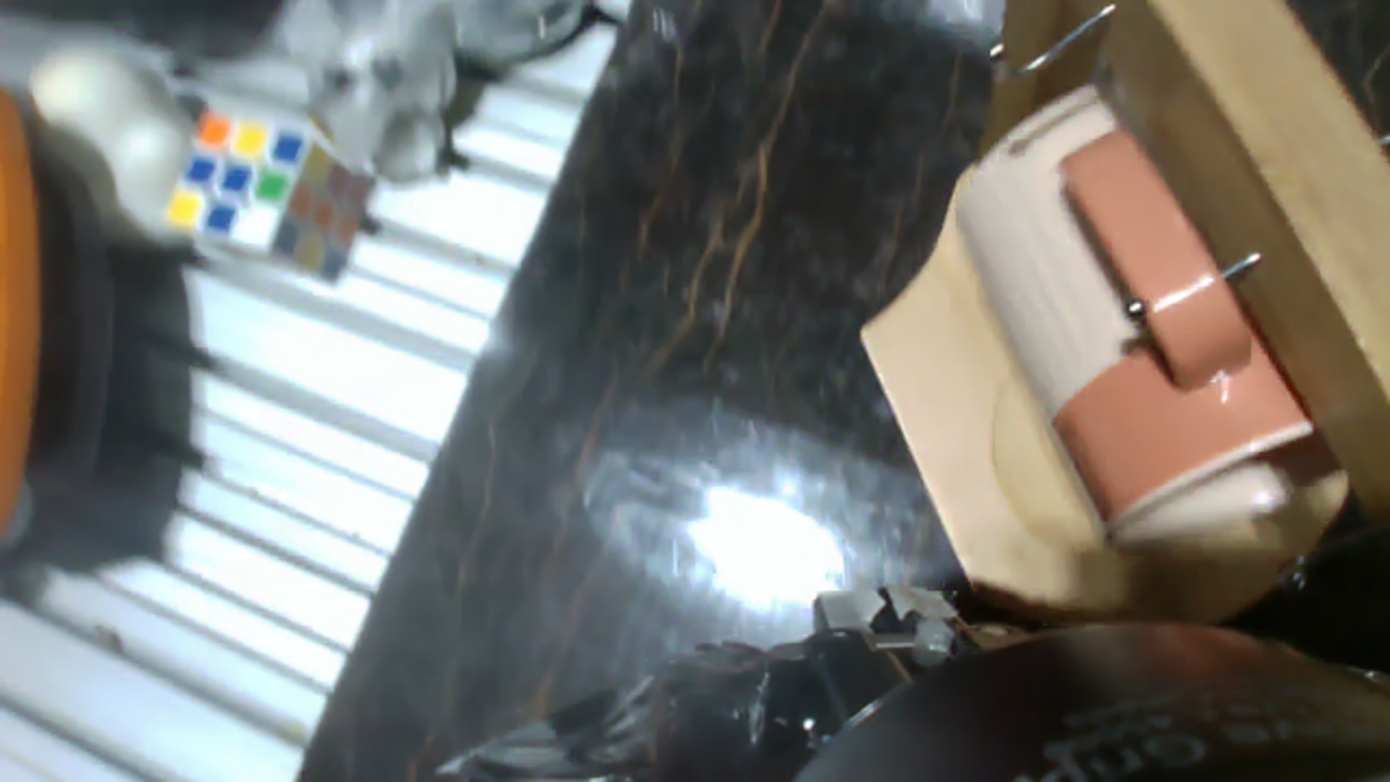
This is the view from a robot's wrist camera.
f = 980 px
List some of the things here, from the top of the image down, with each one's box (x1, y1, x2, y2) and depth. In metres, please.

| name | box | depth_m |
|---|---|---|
| wooden mug rack | [864, 0, 1390, 621] | 0.183 |
| white round object | [30, 48, 193, 243] | 0.441 |
| orange round object | [0, 91, 41, 537] | 0.384 |
| rubik's cube | [165, 111, 374, 280] | 0.420 |

